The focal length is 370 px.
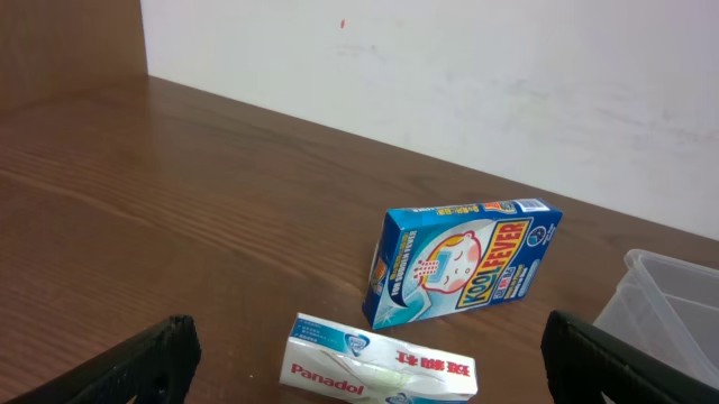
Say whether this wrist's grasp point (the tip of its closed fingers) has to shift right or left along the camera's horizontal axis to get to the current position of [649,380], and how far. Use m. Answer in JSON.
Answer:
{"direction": "right", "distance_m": 0.049}

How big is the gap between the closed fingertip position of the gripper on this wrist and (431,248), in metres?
0.189

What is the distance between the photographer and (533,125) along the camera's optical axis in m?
0.551

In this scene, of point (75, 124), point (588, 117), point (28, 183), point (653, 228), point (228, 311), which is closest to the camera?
point (228, 311)

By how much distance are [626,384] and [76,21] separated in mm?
716

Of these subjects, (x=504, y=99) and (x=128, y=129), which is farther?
(x=504, y=99)

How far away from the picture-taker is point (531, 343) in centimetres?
32.2

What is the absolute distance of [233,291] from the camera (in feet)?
1.000

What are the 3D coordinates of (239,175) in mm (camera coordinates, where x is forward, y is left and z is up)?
(454, 151, 35)

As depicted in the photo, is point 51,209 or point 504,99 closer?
point 51,209

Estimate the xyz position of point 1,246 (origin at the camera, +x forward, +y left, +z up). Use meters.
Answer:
(0.295, 0.293, -0.035)

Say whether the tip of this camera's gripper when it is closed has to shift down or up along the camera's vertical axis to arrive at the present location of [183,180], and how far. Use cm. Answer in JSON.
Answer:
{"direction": "up", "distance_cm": 6.1}

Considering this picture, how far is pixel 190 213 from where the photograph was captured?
0.376 metres

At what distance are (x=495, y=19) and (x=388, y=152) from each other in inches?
9.51

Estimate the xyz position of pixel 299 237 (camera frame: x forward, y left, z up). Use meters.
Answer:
(0.380, 0.065, -0.035)

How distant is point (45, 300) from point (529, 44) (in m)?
0.594

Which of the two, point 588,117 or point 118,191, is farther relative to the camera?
point 588,117

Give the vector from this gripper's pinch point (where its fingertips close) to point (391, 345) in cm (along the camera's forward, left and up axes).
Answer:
(13.8, -2.0, -5.7)

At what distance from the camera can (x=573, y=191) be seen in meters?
0.588

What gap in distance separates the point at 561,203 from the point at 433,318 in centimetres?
36.6

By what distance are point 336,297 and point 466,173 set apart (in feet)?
1.173

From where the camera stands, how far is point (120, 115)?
52.3 cm

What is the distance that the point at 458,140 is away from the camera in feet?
1.940

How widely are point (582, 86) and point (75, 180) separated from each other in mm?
642

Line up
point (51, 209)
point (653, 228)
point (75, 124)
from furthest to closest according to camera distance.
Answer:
point (653, 228)
point (75, 124)
point (51, 209)

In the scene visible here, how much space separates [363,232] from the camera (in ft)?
1.335

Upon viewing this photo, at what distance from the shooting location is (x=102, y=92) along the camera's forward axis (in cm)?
57.6
